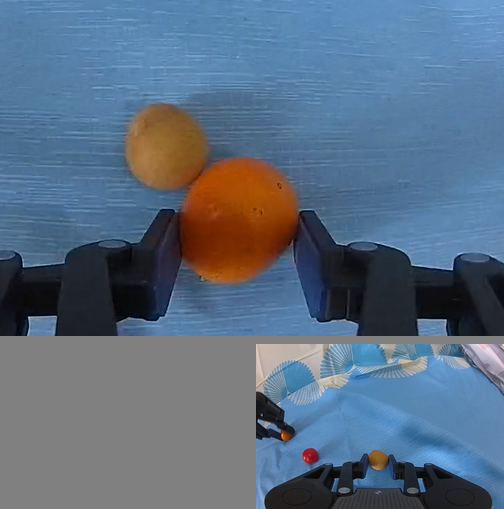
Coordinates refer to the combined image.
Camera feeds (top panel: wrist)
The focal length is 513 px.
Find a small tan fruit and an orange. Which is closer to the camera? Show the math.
Small tan fruit: pixel (167, 146), depth: about 15.9 cm
Orange: pixel (239, 219), depth: about 13.4 cm
Compare the depths: 13.4 < 15.9
Answer: orange
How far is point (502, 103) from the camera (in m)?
0.21
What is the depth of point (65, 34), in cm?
17.9
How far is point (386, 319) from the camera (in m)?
0.07
